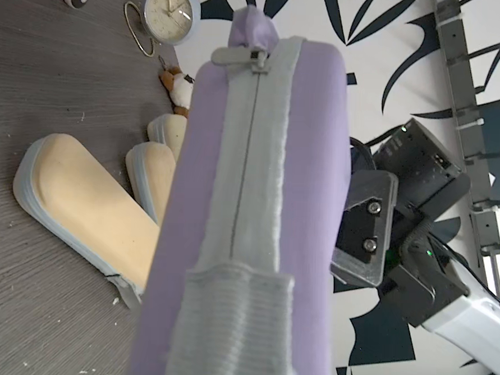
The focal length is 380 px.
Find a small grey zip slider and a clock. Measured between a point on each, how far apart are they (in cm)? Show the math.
Small grey zip slider: pixel (230, 55), depth ~ 11.2 cm
Clock: pixel (170, 8), depth ~ 54.5 cm
Difference across the image ~ 26.8 cm
Depth difference = 54.5 - 11.2 = 43.3 cm
Total distance = sqrt(difference across the image**2 + depth difference**2) = sqrt(26.8**2 + 43.3**2) = 50.9 cm
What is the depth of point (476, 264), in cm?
68.1
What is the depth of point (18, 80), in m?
0.338
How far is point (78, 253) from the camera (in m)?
0.364
